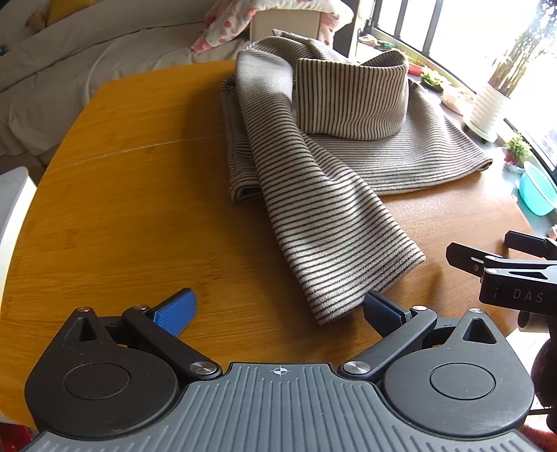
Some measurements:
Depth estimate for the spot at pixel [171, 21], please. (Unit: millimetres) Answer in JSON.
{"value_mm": 991}
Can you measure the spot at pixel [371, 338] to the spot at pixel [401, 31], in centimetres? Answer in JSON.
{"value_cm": 385.3}
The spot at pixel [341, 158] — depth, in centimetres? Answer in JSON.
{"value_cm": 23.6}
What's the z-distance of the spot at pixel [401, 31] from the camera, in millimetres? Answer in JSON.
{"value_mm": 2410}
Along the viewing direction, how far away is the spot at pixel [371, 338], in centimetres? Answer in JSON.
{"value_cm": 14.8}
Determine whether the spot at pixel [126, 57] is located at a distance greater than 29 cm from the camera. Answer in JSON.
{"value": true}
